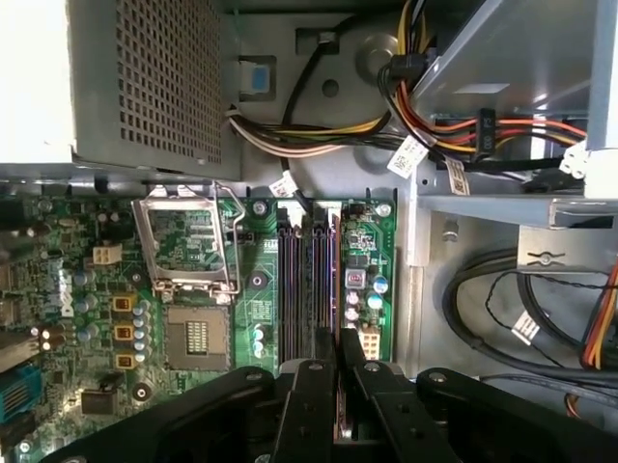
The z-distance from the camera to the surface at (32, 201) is 23 centimetres.
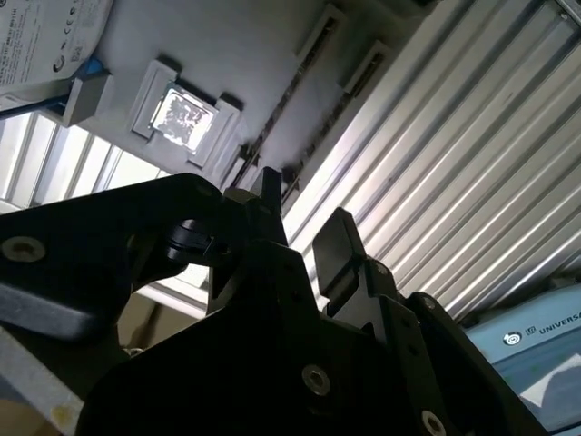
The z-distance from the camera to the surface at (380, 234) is 32 centimetres.
